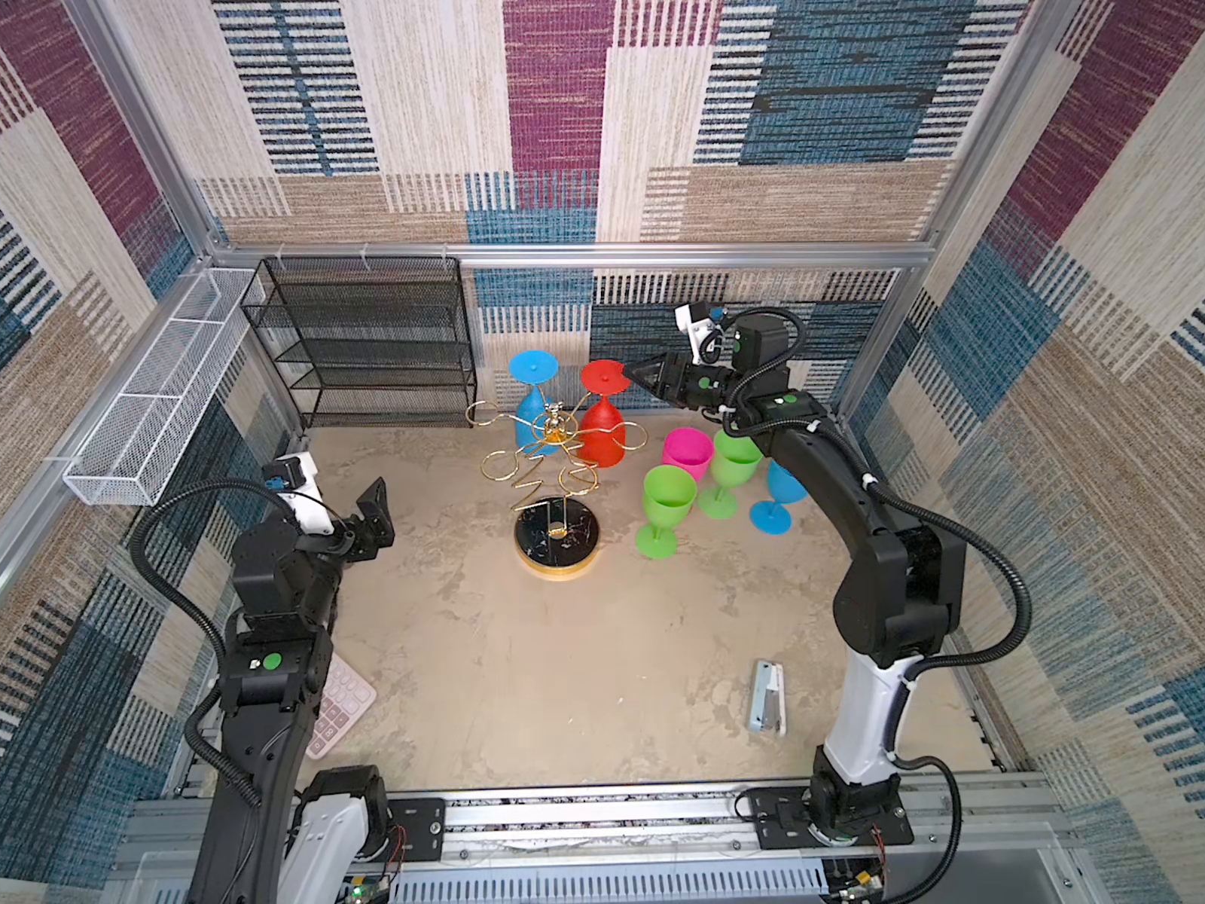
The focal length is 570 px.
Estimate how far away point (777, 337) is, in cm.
68.0
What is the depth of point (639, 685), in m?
0.876
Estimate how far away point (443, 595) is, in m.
0.966
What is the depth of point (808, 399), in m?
0.680
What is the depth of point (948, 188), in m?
0.892
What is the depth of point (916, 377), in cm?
102.9
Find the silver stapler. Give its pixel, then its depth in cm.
(769, 682), 84.6 cm
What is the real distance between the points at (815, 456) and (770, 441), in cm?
6.7
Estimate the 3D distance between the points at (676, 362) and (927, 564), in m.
0.372
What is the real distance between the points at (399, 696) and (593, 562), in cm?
37.8
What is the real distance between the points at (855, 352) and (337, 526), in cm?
105.0
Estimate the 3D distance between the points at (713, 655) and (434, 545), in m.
0.506
